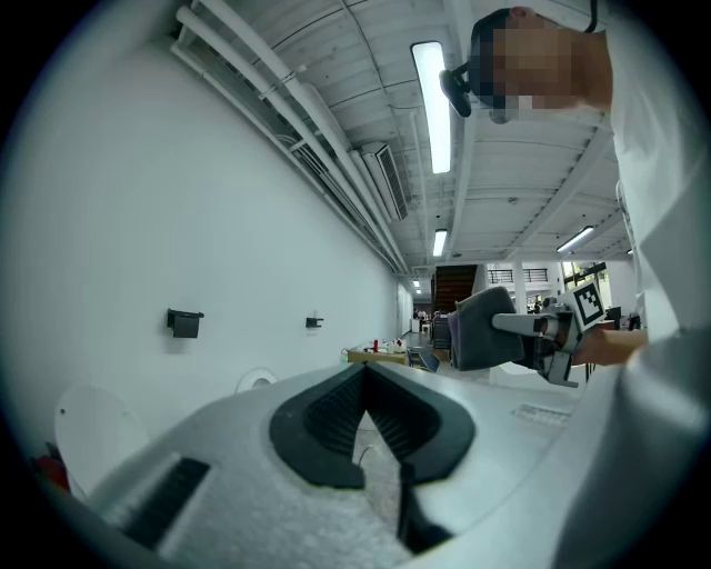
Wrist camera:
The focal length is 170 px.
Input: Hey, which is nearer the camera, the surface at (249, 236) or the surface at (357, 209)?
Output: the surface at (249, 236)
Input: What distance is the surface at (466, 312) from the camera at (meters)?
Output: 0.26 m
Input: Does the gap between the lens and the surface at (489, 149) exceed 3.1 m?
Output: no
